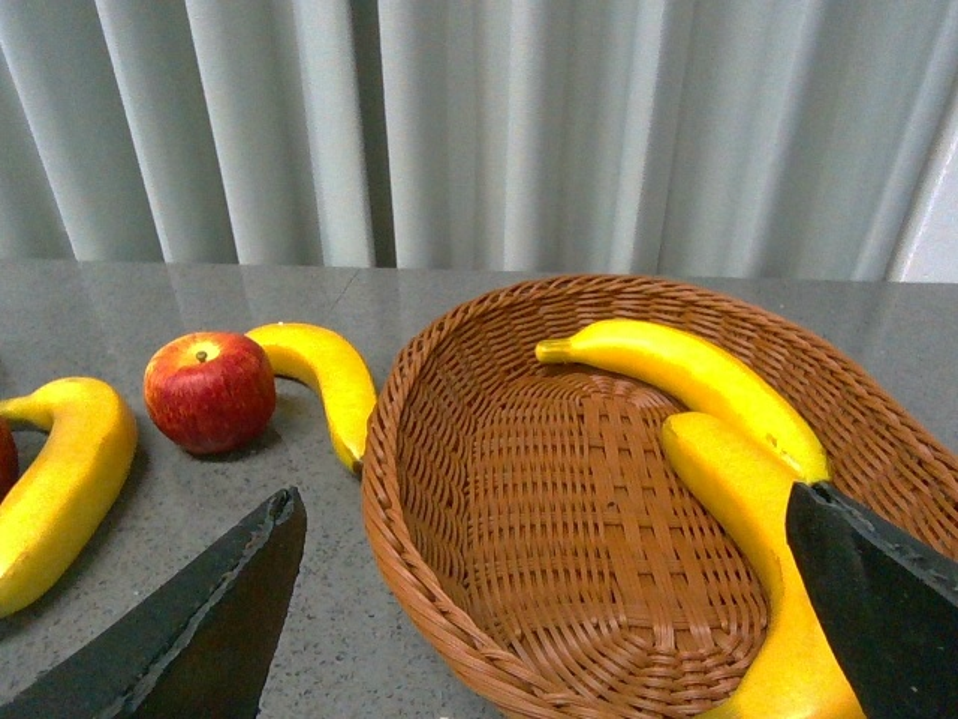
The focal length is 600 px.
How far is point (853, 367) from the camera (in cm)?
32.2
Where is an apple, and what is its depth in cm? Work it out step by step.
Pixel: (207, 381)
Endpoints: (209, 331), (209, 453)
Span in pixels = 453 - 331 = 122 px
Actual span ~ 7.1 cm
Depth = focal length * actual span / span in pixels = 600 * 7.1 / 122 = 34.9 cm
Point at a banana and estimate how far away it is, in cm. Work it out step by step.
Pixel: (707, 378)
Endpoints: (579, 331), (814, 436)
Span in pixels = sqrt((814 - 579)**2 + (436 - 331)**2) = 257 px
Actual span ~ 15.6 cm
Depth = focal length * actual span / span in pixels = 600 * 15.6 / 257 = 36.4 cm
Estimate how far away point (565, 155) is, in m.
0.606
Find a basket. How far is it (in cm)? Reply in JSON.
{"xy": [541, 539], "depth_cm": 28.4}
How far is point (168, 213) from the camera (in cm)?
61.9
